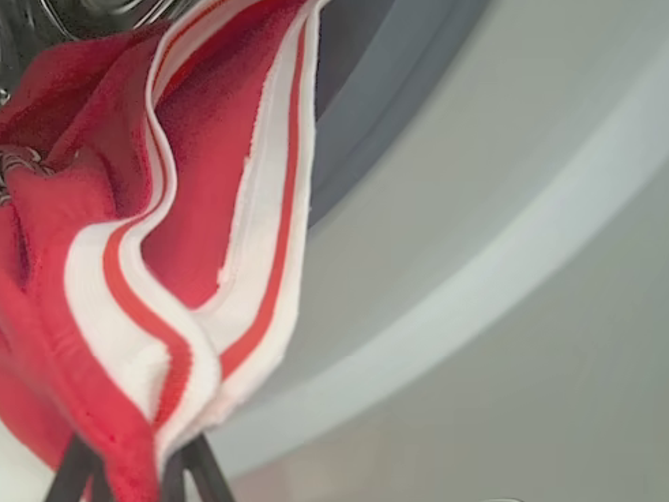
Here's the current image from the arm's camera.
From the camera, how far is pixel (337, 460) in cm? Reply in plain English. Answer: About 28.2 centimeters.
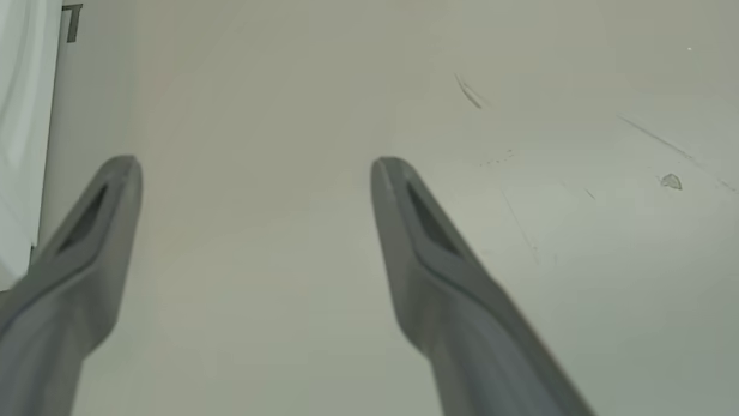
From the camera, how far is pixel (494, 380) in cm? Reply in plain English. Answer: About 7.3 centimeters.
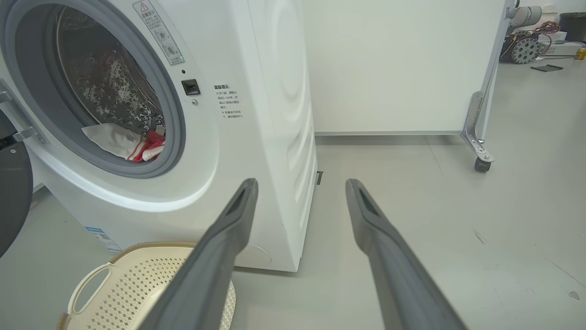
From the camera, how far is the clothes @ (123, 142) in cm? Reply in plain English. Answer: About 49.2 centimeters.
